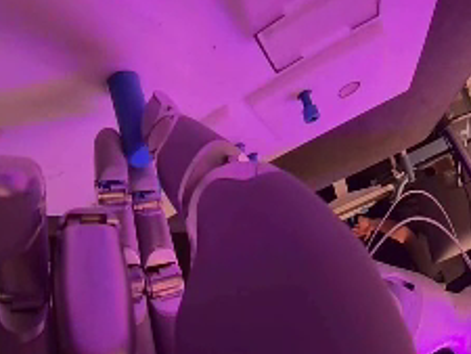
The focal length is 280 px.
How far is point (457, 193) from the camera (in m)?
1.098
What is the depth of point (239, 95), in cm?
20.1
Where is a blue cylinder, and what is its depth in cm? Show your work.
Position in the image: (126, 91)
Edge pixels: (121, 73), (143, 166)
Size in the image = √((143 - 121)² + (166 - 73)²) = 96 px
Real size ≈ 4.2 cm
Depth = focal length × real size / size in the image = 280 × 4.2 / 96 = 12.2 cm
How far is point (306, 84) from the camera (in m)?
0.209
